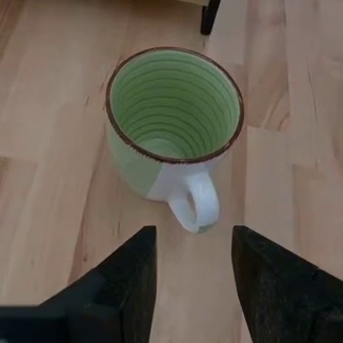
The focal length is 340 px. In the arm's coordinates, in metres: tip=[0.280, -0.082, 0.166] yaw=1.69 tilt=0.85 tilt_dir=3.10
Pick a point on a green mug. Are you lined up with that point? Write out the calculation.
Green mug: at (171, 114)
Where the gripper would land if lowered straight down: (143, 315)
Gap right in the picture: about 0.010 m
Gap up in the picture: about 0.141 m
Picture right, in the arm's axes = (cos(yaw), sin(yaw)) = (cos(1.69), sin(1.69)) = (-0.119, 0.993)
Picture up, in the arm's axes = (-sin(yaw), cos(yaw)) = (-0.993, -0.119)
Move = gap right * picture right + gap up * picture up = 0.010 * (-0.119, 0.993) + 0.141 * (-0.993, -0.119) = (-0.141, -0.007) m
New position = tip + move = (0.280, -0.082) + (-0.141, -0.007) = (0.139, -0.089) m
Distance to move = sqrt((-0.141)^2 + (-0.007)^2) = 0.141 m
Lined up (within 0.02 m)? 0.141 >= 0.02, so no
